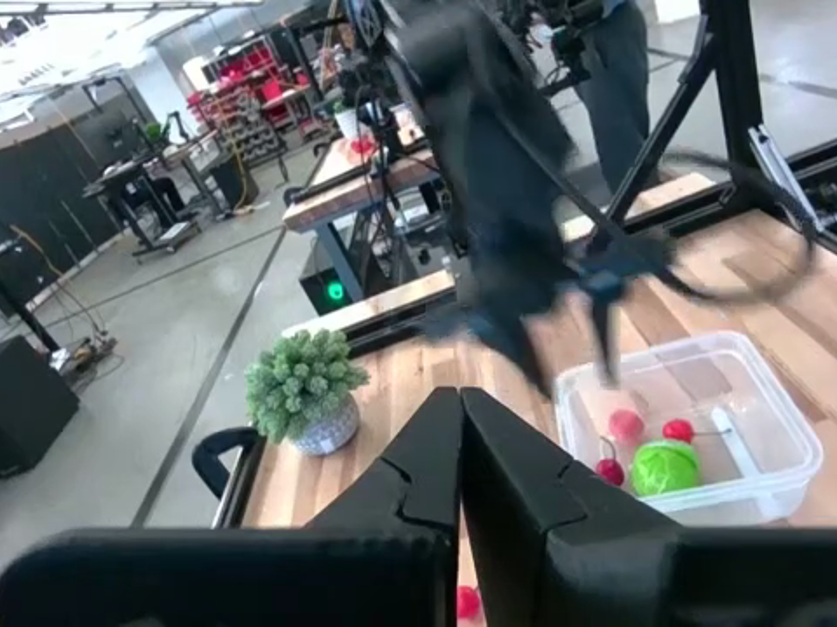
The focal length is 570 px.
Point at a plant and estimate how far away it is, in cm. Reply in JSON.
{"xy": [300, 377], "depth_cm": 61.4}
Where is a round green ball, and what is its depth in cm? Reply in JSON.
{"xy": [665, 462], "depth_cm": 43.4}
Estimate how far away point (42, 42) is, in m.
4.286
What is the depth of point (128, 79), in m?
4.686
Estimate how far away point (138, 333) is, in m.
3.658
